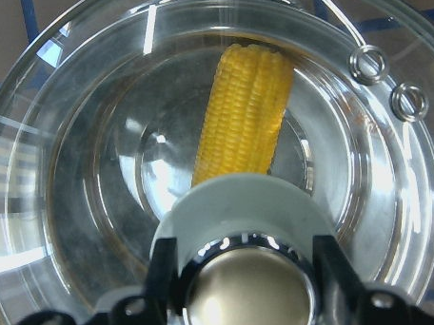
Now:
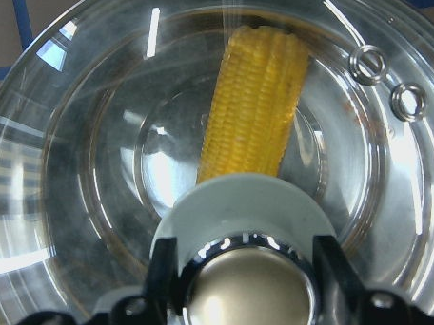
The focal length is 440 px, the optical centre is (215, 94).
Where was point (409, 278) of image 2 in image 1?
[382, 278]
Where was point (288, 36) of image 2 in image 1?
[274, 54]
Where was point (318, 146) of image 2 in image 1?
[304, 154]
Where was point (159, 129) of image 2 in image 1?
[158, 138]
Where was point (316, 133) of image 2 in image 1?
[302, 142]
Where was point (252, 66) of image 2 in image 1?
[241, 82]
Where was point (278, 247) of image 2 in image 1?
moved
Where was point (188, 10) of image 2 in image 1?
[182, 32]
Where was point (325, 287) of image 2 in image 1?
on the gripper
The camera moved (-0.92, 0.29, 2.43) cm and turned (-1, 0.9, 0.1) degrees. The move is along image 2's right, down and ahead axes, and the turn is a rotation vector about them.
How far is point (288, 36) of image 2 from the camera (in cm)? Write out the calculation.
Same point in image 1: (274, 54)
Lens distortion: small
With the camera's turn undone = (274, 54) rotated by (1, -0.9, -0.1) degrees = (267, 46)
Disparity in x = 267 - 288 = -21 px
Pixels from centre = 267 - 215 = 52 px
Depth = (focal length · move right - pixels from centre · move ahead) / disparity = (440 · (-0.92) - 52 · 2.43) / (-21) = (-404.8 - 126.36) / (-21) = -531.16 / (-21) = 25.3 cm
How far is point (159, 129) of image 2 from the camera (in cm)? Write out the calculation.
Same point in image 1: (158, 138)
Lens distortion: small
With the camera's turn undone = (158, 138) rotated by (1, -0.9, -0.1) degrees = (151, 130)
Disparity in x = 151 - 159 = -8 px, too small to triangulate
Estimated depth ≈ 31.2 cm
